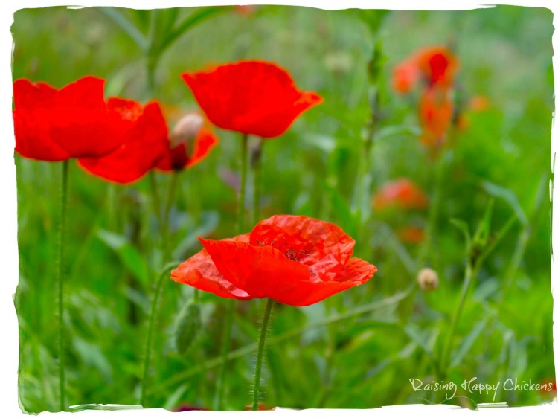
(1) Report the longest visible dimension of the red poppy flower at x=278, y=262. No need to be exact.
Solution: 0.08 meters
(2) So how far is the poppy stem at x=60, y=283 from the red poppy flower at x=278, y=262? No need to be exact.
Solution: 0.13 meters
